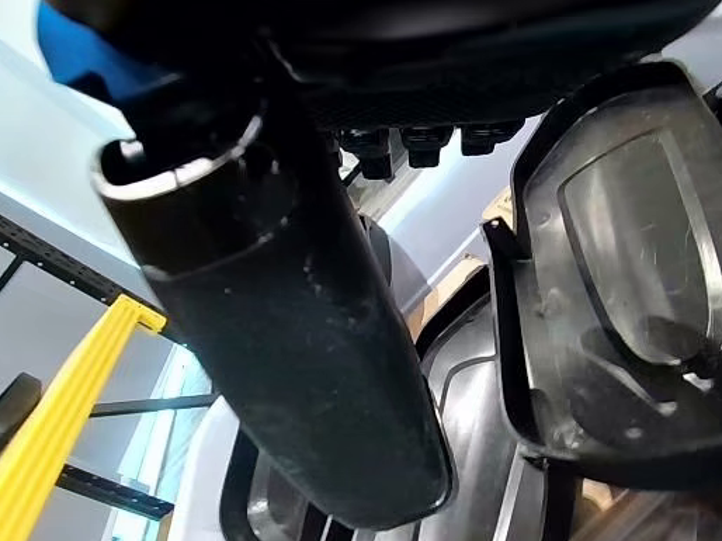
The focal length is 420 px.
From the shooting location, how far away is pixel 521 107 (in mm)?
64

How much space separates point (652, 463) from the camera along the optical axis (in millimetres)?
138

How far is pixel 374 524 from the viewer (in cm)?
9.1

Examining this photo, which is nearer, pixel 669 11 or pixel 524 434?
pixel 669 11

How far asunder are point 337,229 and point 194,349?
0.093ft

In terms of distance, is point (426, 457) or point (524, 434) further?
point (524, 434)

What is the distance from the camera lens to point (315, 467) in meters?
0.08

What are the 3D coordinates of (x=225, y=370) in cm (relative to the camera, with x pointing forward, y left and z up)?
(6.7, 2.1, -1.5)

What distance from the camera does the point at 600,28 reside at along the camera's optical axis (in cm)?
4.9

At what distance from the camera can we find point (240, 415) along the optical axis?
0.240ft

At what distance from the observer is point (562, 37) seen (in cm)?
5.0

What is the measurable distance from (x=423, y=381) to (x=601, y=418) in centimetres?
11.7

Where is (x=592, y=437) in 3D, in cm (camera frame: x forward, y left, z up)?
(15.9, -8.9, -6.4)

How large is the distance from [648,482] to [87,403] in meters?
0.68

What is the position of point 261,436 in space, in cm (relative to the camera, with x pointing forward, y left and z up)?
(7.5, 1.7, -2.9)

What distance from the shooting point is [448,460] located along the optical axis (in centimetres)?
9.5

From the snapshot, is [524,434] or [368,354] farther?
[524,434]

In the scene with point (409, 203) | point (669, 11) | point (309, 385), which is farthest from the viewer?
point (409, 203)

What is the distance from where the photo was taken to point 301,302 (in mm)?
63

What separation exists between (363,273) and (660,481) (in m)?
0.14

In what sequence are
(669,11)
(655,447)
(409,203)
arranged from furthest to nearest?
(409,203), (655,447), (669,11)

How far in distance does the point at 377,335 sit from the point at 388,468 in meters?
0.03
